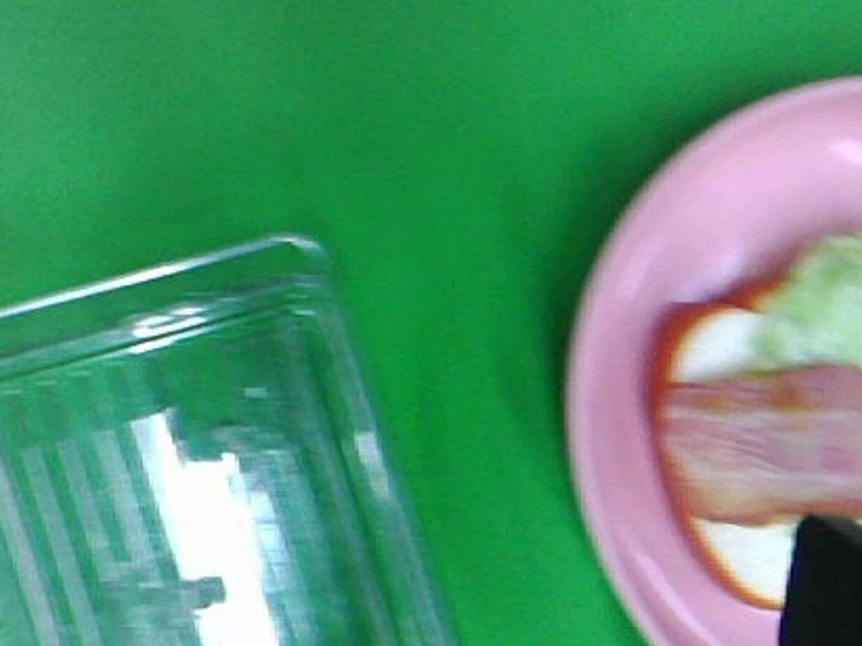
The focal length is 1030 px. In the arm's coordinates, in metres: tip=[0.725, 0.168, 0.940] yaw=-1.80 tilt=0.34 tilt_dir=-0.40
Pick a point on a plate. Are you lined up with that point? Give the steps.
Plate: at (816, 160)
Where the gripper would land: (315, 406)
Offset right in the image ≈ 0.156 m
Offset up in the image ≈ 0.080 m
Image right, in the arm's axes = (cos(yaw), sin(yaw)) = (cos(-1.80), sin(-1.80)) = (-0.227, -0.974)
Image up, in the arm's axes = (-sin(yaw), cos(yaw)) = (0.974, -0.227)
Move = offset right × image right + offset up × image up = 0.156 × (-0.227, -0.974) + 0.080 × (0.974, -0.227) = (0.043, -0.170) m
Goal = tip + move = (0.725, 0.168) + (0.043, -0.170) = (0.768, -0.002) m
Length of the move = √(0.043² + (-0.170)²) = 0.175 m
Lined up (within 0.02 m)? 0.175 ≥ 0.02, so no
